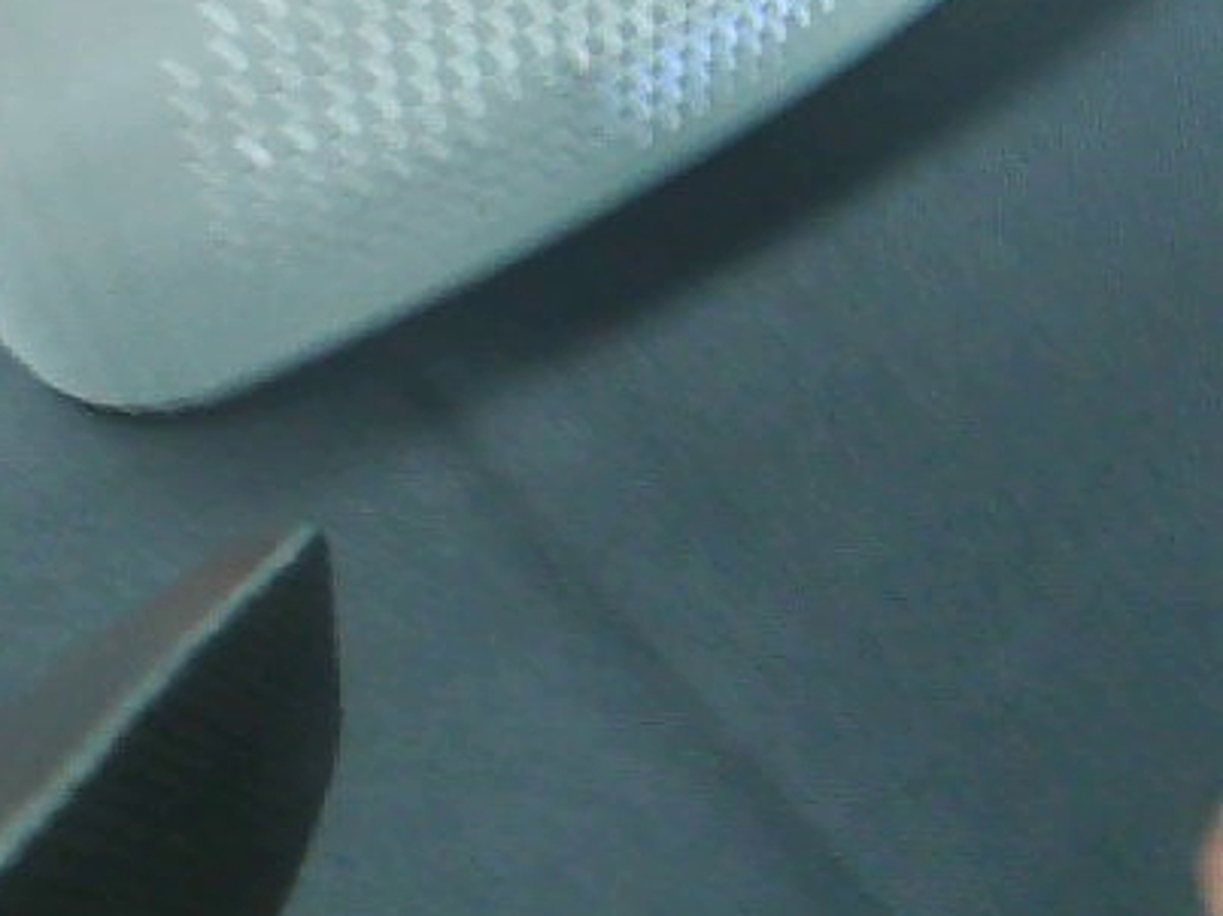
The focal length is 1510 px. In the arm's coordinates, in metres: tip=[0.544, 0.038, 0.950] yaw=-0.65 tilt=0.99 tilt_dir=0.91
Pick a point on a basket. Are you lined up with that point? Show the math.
Basket: pixel (250, 7)
Going straight down, the gripper lands: below the picture
Gap right in the picture ~ -0.095 m
Gap up in the picture ~ 0.159 m
Picture right, in the arm's axes = (cos(yaw), sin(yaw)) = (cos(-0.65), sin(-0.65)) = (0.796, -0.605)
Picture up, in the arm's axes = (-sin(yaw), cos(yaw)) = (0.605, 0.796)
Move = gap right * picture right + gap up * picture up = -0.095 * (0.796, -0.605) + 0.159 * (0.605, 0.796) = (0.021, 0.184) m
New position = tip + move = (0.544, 0.038) + (0.021, 0.184) = (0.565, 0.222) m
Length of the move = sqrt(0.021**2 + 0.184**2) = 0.185 m
Lined up (within 0.02 m)? 0.185 >= 0.02, so no
